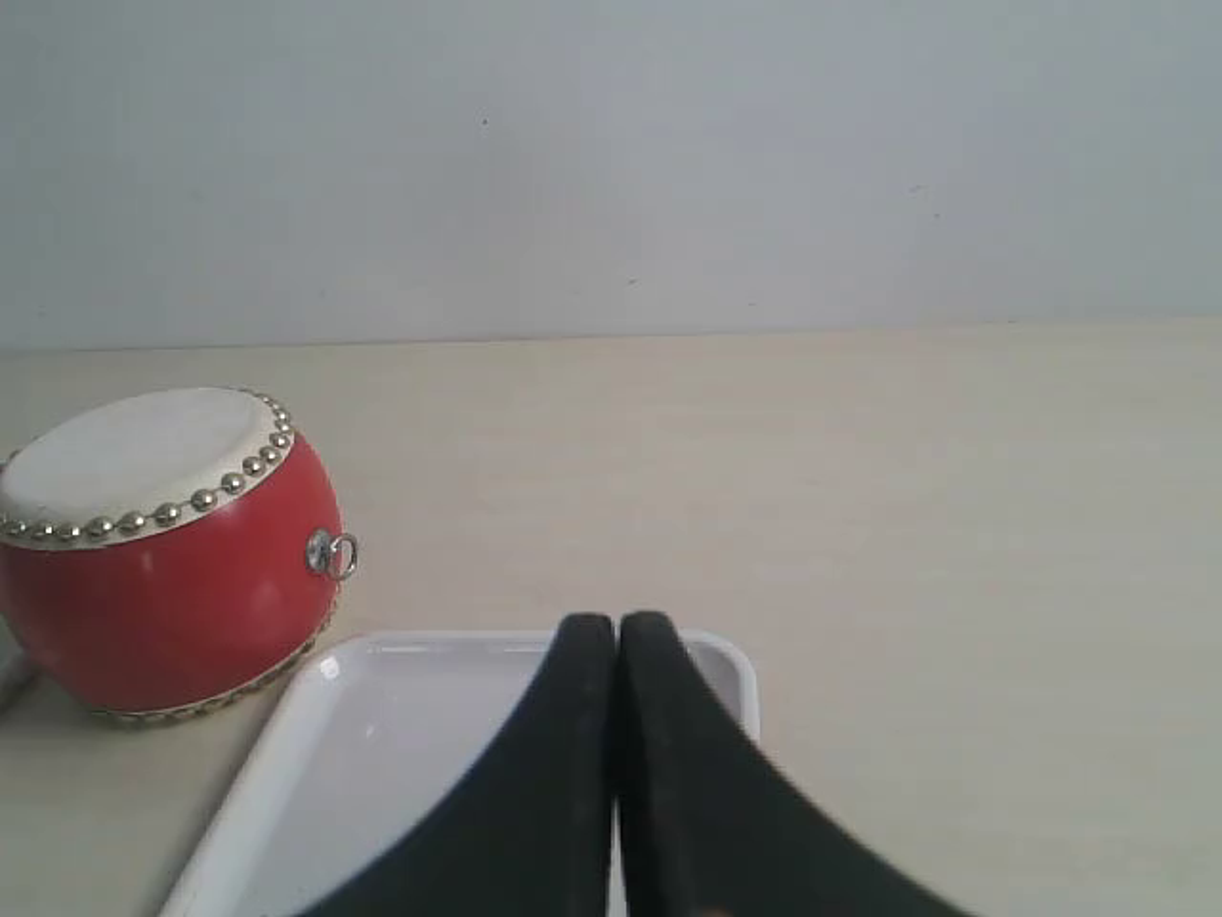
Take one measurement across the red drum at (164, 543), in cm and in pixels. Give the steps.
Real size ≈ 13.8 cm
Edge pixels: (104, 405), (231, 698)
Size in the image = √((231 − 104)² + (698 − 405)²) = 319 px
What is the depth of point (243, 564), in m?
0.37
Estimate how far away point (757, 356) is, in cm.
63.2
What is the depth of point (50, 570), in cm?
34.3
